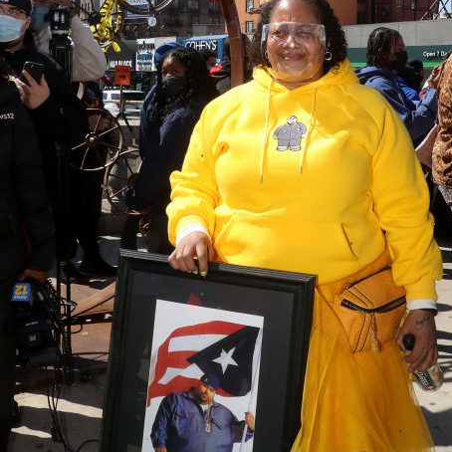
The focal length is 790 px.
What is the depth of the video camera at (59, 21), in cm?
400.0
